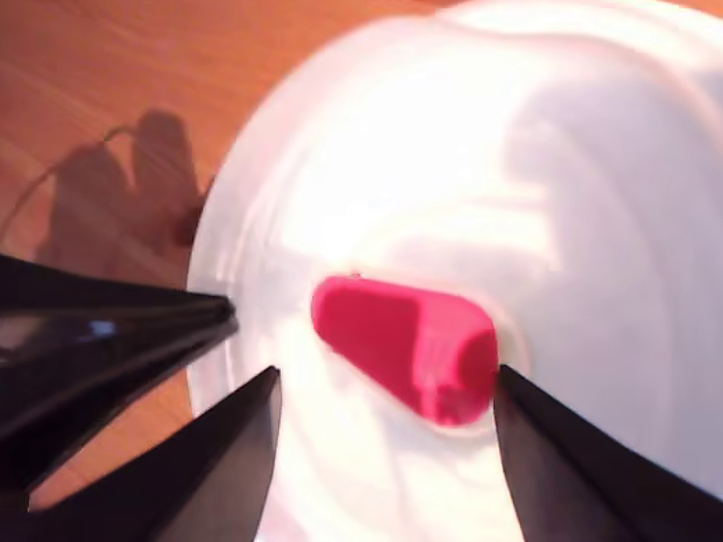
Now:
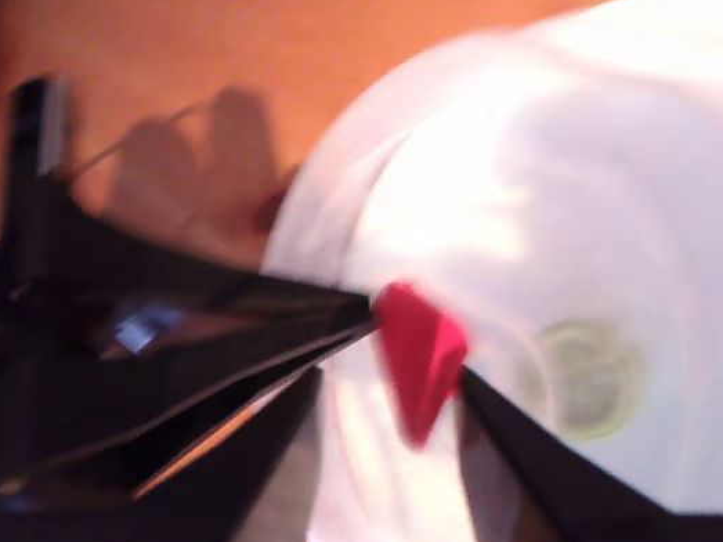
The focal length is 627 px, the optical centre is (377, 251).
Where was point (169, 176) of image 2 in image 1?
[103, 195]
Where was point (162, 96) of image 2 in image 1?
[94, 119]
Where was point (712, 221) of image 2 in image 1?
[548, 217]
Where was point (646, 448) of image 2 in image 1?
hidden
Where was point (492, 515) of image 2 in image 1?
on the gripper
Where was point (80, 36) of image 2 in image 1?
[21, 65]
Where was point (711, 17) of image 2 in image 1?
[533, 33]
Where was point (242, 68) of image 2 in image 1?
[162, 90]
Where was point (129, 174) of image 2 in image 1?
[68, 195]
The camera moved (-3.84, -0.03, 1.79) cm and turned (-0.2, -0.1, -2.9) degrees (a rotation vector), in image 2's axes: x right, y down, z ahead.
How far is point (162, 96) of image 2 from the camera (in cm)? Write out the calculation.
Match in image 1: (94, 119)
Lens distortion: small
Without the rotation = (94, 119) rotated by (0.2, 0.1, 2.9) degrees = (102, 103)
Shift in x = 102 - 162 = -60 px
Pixels from centre = 102 - 377 = -275 px
Depth = (focal length · move right - pixels from centre · move ahead) / shift = (627 · (-3.84) - (-275) · 1.79) / (-60) = (-2407.68 - (-492.25)) / (-60) = -1915.43 / (-60) = 31.9 cm
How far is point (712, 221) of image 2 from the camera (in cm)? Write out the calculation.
Match in image 1: (548, 217)
Lens distortion: small
Without the rotation = (548, 217) rotated by (0.2, 0.1, 2.9) degrees = (551, 224)
Shift in x = 551 - 712 = -161 px
Pixels from centre = 551 - 377 = 174 px
Depth = (focal length · move right - pixels from centre · move ahead) / shift = (627 · (-3.84) - 174 · 1.79) / (-161) = (-2407.68 - 311.46) / (-161) = -2719.14 / (-161) = 16.9 cm
